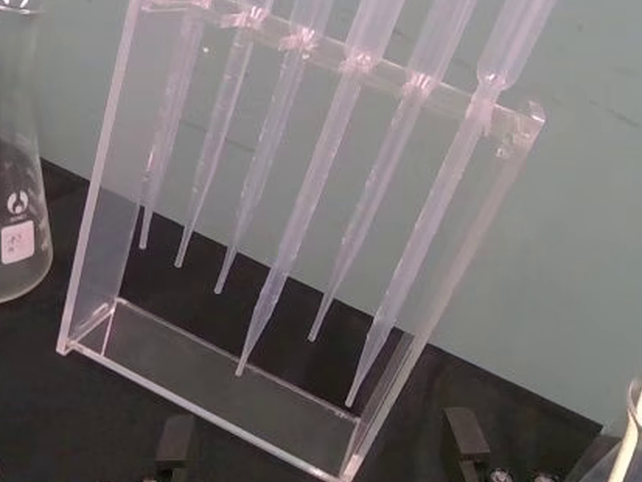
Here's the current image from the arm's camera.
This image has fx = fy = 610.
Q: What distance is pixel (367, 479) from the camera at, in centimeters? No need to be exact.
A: About 30 cm
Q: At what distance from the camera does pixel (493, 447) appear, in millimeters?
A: About 357 mm
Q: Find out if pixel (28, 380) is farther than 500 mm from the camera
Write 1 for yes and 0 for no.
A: 0
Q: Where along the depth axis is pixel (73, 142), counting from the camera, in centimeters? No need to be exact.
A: About 77 cm
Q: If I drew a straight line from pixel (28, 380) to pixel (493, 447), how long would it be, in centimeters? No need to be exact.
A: About 25 cm
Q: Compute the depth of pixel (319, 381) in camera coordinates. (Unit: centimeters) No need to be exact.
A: About 35 cm
